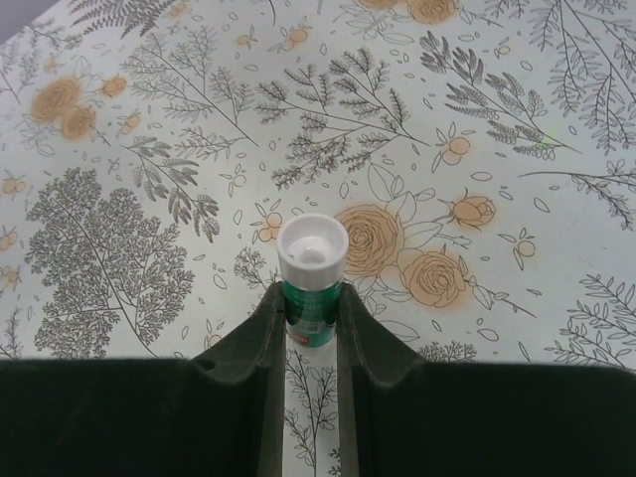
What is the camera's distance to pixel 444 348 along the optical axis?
173 mm

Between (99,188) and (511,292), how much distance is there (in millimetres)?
256

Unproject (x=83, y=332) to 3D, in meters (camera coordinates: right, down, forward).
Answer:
(-0.136, 0.052, 0.224)

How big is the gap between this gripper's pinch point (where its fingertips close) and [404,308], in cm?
5.6

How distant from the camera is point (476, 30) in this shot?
0.753 feet

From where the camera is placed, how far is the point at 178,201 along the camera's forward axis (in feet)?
0.788

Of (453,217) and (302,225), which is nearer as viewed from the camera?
(302,225)

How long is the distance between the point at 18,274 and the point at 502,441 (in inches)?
12.05

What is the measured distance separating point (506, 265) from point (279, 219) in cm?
11.7

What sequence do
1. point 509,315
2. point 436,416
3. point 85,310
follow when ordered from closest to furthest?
point 436,416, point 509,315, point 85,310

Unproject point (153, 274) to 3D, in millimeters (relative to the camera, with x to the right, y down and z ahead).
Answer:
(-96, 18, 226)

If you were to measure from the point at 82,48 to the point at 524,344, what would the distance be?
38.7 centimetres

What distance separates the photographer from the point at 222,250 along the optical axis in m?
0.220

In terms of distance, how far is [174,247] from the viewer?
0.229m

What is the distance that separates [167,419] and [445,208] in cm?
18.5

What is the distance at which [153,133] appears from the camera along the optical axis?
0.875 feet

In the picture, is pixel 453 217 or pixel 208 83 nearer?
pixel 453 217

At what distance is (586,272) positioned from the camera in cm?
16.9

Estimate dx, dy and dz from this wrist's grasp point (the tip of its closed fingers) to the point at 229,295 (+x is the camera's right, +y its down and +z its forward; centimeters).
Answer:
(-4.6, 0.9, 6.0)

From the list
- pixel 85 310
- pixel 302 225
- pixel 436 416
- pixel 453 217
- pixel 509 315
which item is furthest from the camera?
pixel 85 310

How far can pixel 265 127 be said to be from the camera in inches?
9.58

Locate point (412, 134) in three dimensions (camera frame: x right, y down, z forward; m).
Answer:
(0.052, -0.060, 0.215)

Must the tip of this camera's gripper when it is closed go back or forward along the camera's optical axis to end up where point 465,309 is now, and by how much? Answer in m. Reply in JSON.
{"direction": "forward", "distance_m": 0.027}

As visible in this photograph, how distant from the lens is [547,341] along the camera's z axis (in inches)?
6.46

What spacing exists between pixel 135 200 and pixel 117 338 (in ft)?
0.286

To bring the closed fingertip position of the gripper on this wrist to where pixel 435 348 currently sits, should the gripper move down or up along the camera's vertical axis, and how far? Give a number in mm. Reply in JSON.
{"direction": "down", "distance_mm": 28}

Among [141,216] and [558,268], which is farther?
[141,216]
